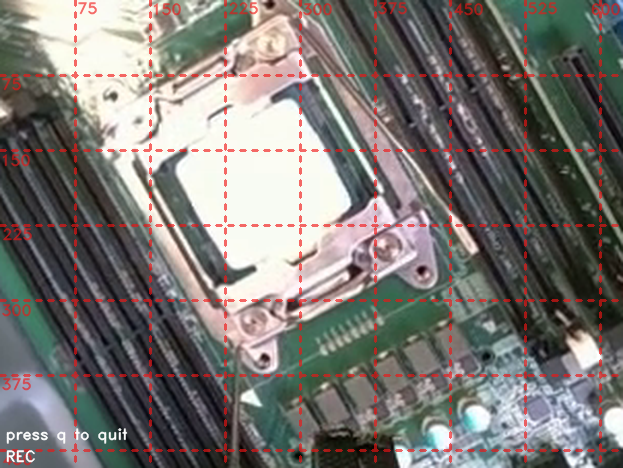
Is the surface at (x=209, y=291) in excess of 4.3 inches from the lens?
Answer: yep
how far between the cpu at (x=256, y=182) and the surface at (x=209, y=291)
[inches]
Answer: roughly 1.5 inches
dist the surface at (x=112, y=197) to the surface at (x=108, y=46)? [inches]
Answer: roughly 1.8 inches
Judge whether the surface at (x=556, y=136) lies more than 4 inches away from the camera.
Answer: yep
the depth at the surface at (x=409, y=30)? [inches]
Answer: roughly 9.4 inches
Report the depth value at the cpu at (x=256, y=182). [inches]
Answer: roughly 9.5 inches
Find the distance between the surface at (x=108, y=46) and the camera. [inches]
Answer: roughly 9.8 inches
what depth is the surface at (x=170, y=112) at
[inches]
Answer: roughly 9.6 inches
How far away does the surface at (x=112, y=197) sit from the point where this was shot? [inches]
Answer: roughly 9.9 inches
